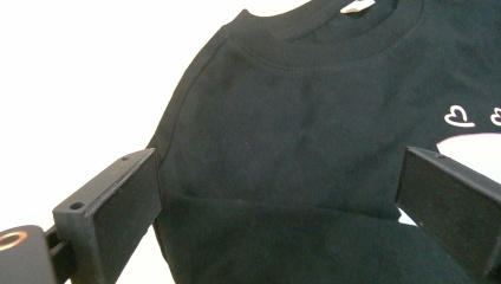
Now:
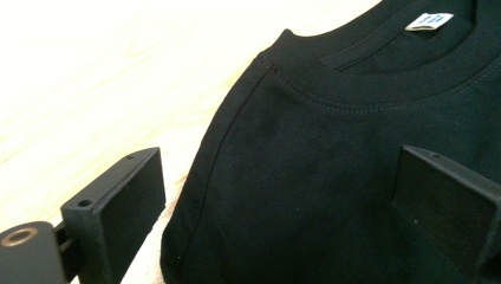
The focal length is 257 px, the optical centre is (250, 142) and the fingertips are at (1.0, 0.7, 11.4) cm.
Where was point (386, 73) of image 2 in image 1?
[322, 44]
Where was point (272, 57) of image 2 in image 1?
[231, 29]
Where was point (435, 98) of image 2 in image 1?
[358, 63]
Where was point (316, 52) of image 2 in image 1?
[268, 28]
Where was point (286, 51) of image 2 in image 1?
[243, 25]
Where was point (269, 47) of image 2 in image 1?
[230, 22]
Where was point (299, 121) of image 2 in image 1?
[251, 78]
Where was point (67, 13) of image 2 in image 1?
out of view
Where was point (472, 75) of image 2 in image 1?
[387, 46]
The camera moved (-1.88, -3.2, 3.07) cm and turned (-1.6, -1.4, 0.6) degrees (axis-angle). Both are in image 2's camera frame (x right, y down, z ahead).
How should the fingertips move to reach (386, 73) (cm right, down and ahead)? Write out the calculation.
Match in image 1: (322, 44)
Lens distortion: small
Without the rotation = (322, 44) rotated by (1.6, 1.4, -0.6) degrees = (329, 34)
Disparity in x = 329 − 386 = -57 px
Pixels from centre = 329 − 250 = 79 px
Depth = (focal length × move right − pixels from centre × move ahead) ÷ disparity = (257 × (-1.88) − 79 × 3.07) ÷ (-57) = (-483.16 − 242.53) ÷ (-57) = -725.69 ÷ (-57) = 12.7 cm
Right of the camera = (x − centre x) × depth ÷ focal length = (386 − 250) × 12.7 ÷ 257 = 6.7 cm
Down from the camera = (y − centre y) × depth ÷ focal length = (73 − 142) × 12.7 ÷ 257 = -3.4 cm
From the fingertips = (right, down, depth) − fingertips = (6.7, -3.4, 12.7) − (1.0, 0.7, 11.4) = (5.7, -4.1, 1.3) cm
Would the fingertips close on that exact spot? no
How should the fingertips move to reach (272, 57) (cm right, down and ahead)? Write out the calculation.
Match in image 1: (231, 29)
Lens distortion: small
Without the rotation = (231, 29) rotated by (1.6, 1.4, -0.6) degrees = (236, 21)
Disparity in x = 236 − 272 = -36 px
Pixels from centre = 236 − 250 = -14 px
Depth = (focal length × move right − pixels from centre × move ahead) ÷ disparity = (257 × (-1.88) − (-14) × 3.07) ÷ (-36) = (-483.16 − (-42.98)) ÷ (-36) = -440.18 ÷ (-36) = 12.2 cm
Right of the camera = (x − centre x) × depth ÷ focal length = (272 − 250) × 12.2 ÷ 257 = 1.0 cm
Down from the camera = (y − centre y) × depth ÷ focal length = (57 − 142) × 12.2 ÷ 257 = -4.0 cm
From the fingertips = (right, down, depth) − fingertips = (1.0, -4.0, 12.2) − (1.0, 0.7, 11.4) = (0.0, -4.7, 0.8) cm
Would the fingertips close on that exact spot? no
